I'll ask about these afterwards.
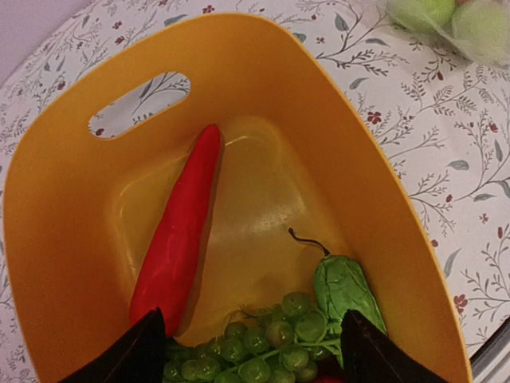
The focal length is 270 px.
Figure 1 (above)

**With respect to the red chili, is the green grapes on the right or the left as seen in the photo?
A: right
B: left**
A: right

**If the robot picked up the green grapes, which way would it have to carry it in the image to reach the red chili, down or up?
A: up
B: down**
A: up

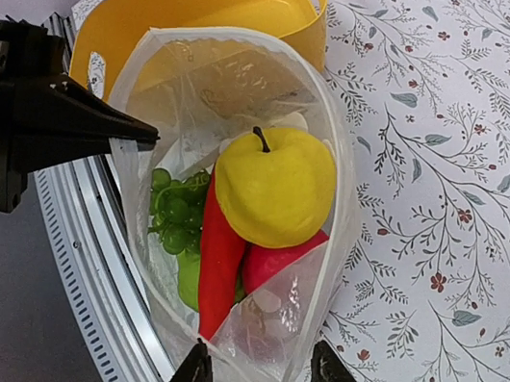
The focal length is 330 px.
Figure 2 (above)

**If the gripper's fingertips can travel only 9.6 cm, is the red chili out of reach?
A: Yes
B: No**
A: Yes

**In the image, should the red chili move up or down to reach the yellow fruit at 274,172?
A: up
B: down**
A: up

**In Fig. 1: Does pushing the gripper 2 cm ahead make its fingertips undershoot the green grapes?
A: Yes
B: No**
A: Yes

